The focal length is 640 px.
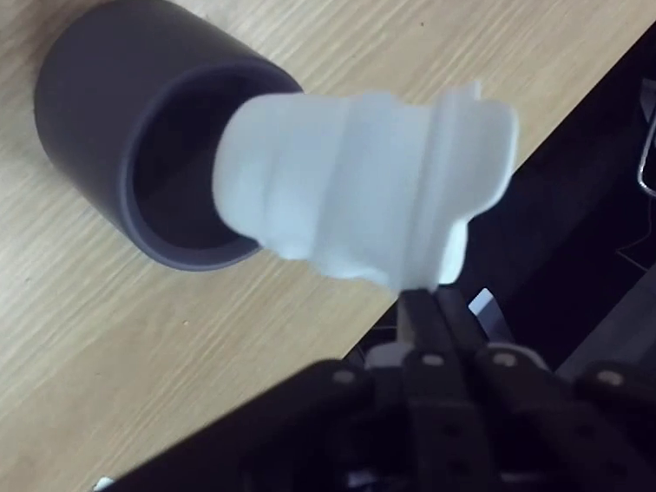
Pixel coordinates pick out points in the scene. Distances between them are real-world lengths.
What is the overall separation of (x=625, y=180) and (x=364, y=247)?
103.12 inches

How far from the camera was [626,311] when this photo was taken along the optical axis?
2.656 m

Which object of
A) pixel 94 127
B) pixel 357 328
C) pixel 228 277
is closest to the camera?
pixel 94 127

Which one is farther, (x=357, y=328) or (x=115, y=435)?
(x=357, y=328)

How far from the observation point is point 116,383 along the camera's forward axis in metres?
0.365

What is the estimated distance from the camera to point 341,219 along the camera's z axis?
169 mm

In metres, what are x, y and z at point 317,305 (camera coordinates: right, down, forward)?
(-0.008, 0.042, 0.442)

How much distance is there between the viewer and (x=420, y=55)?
39.1 centimetres

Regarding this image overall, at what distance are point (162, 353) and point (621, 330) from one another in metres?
2.617

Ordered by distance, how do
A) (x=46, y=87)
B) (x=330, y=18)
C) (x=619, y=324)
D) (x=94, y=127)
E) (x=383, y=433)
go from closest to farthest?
(x=383, y=433) < (x=94, y=127) < (x=46, y=87) < (x=330, y=18) < (x=619, y=324)

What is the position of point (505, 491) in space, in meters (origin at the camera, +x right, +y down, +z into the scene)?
(0.025, 0.034, 0.088)

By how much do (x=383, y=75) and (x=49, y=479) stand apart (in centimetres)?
30.8

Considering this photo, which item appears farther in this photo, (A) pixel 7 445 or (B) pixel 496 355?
(A) pixel 7 445

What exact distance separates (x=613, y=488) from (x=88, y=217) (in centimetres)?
27.3

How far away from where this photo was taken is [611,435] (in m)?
0.097

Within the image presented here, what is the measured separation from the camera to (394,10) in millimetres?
362

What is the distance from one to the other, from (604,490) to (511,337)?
2.541 metres

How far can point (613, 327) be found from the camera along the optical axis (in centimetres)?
265.6

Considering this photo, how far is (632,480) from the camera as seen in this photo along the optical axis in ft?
0.283

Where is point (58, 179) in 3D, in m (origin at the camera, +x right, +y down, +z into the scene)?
(-0.122, -0.030, 0.288)

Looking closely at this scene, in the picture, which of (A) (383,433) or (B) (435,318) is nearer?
(A) (383,433)

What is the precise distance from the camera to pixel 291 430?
0.339 feet

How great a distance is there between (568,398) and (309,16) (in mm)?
266
